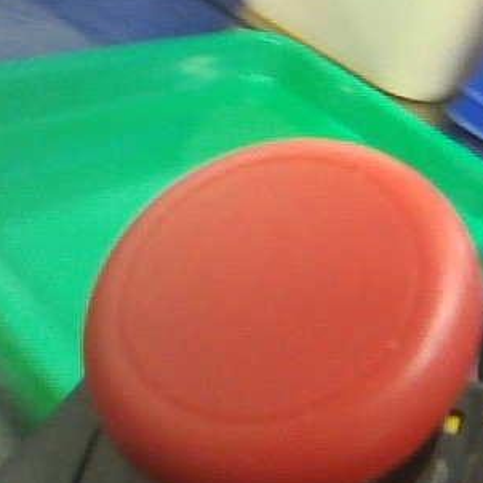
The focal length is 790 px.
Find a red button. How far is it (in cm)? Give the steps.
Pixel: (287, 312)
Opposite edges: (141, 469), (428, 183)
Size in the image = √((428 − 141)² + (469 − 183)²) = 405 px
Actual size ≈ 4.0 cm
Depth = focal length × actual size ÷ size in the image = 790 × 4.0 ÷ 405 = 7.8 cm
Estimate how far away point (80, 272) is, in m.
0.37
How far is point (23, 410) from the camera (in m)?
0.29
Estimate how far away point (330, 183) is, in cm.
8.6
